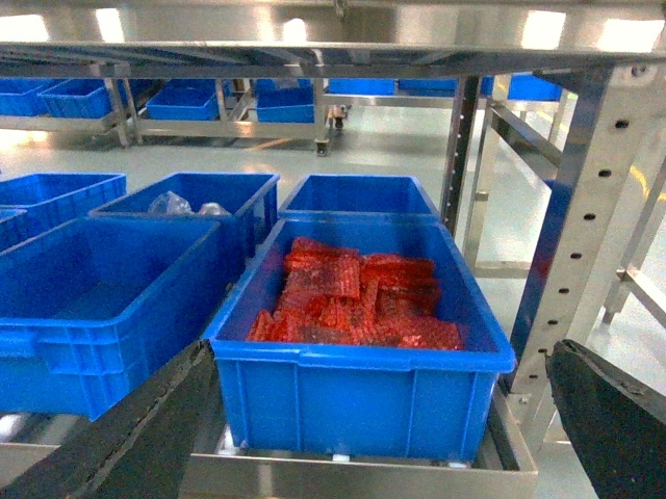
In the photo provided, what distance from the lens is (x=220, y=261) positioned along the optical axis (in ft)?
2.929

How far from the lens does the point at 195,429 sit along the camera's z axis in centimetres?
9.1

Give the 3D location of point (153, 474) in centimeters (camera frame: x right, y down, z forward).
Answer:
(-3.3, 3.9, 7.4)

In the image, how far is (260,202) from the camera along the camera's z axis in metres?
1.094

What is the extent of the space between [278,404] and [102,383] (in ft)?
0.763

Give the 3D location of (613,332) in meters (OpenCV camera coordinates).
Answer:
(0.828, 0.222, 1.251)

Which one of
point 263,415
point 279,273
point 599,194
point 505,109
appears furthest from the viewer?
point 505,109

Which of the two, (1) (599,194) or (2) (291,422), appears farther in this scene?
(2) (291,422)

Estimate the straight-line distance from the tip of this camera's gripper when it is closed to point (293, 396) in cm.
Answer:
41.5

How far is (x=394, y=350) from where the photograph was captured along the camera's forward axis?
1.496 feet

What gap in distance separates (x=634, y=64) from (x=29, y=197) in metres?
1.578

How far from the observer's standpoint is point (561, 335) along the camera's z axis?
21.13 inches

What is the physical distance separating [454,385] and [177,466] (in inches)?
16.76

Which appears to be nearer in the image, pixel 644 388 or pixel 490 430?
pixel 644 388

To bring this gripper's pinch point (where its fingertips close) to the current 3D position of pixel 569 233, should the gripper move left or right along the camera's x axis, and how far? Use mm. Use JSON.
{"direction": "right", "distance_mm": 247}

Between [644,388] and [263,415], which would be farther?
[263,415]

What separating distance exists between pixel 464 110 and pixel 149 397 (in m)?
1.061

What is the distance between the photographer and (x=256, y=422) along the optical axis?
513 millimetres

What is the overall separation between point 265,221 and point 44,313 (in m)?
0.556

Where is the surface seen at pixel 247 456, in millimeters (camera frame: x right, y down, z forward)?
(-111, 240, 504)

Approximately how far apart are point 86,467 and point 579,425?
93 millimetres

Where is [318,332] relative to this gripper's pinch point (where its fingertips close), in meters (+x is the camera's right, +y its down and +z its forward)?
(-0.038, 0.085, 0.511)

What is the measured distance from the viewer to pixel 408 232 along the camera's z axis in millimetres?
880

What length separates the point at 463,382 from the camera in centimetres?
46.4

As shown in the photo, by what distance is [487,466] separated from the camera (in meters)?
0.524

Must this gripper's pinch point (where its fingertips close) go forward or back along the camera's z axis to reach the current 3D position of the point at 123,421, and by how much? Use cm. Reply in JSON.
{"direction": "back", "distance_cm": 3.0}

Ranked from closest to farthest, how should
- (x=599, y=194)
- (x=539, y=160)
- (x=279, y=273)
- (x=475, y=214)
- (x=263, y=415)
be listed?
(x=599, y=194), (x=263, y=415), (x=539, y=160), (x=279, y=273), (x=475, y=214)
